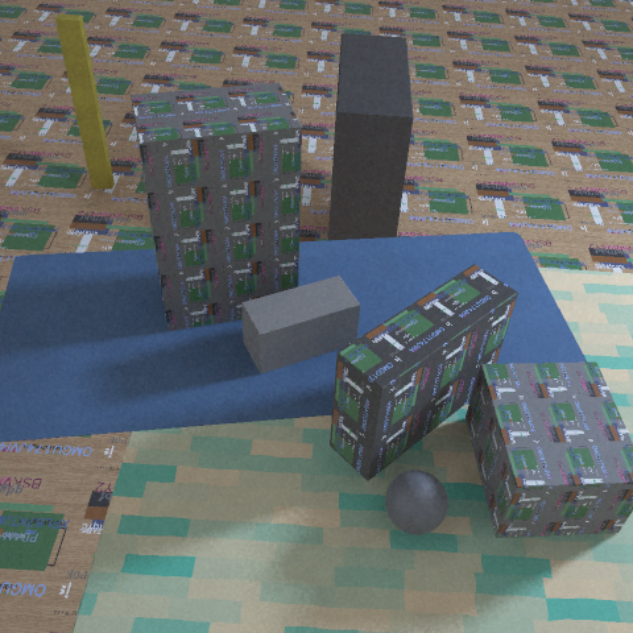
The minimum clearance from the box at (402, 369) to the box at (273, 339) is 8.4 cm.
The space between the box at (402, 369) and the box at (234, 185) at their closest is 16.9 cm.
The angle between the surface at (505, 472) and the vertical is 1°.
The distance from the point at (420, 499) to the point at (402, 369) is 11.4 cm.
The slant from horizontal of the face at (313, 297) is 0°.
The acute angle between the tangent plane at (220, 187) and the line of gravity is 0°.
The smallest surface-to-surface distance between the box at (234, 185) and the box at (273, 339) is 2.4 cm.
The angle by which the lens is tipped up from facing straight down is 46°.
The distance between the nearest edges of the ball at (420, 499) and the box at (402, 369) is 2.7 cm.
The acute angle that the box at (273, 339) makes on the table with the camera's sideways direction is 25°.
